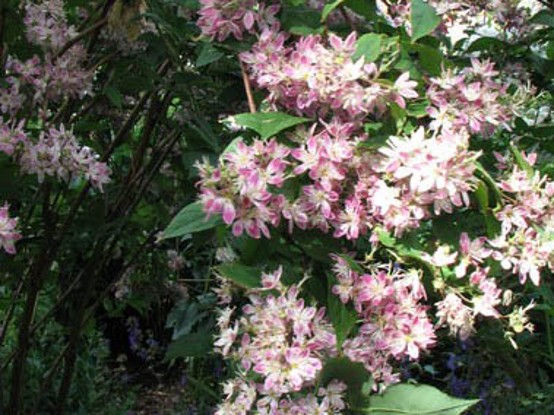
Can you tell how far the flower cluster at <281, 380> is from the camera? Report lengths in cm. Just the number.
110.6
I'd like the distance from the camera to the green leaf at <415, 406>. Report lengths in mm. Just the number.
1104
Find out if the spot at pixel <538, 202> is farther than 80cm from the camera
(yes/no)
Yes.
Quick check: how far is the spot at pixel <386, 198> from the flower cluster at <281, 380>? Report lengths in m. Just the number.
0.182
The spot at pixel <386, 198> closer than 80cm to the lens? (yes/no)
No.
